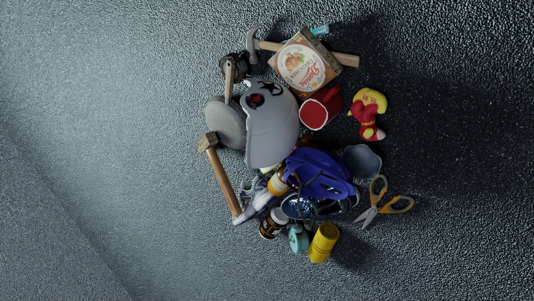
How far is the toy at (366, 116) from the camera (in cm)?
97.1
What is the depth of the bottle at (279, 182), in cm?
120.7
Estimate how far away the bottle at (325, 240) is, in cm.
126.8
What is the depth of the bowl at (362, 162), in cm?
103.4
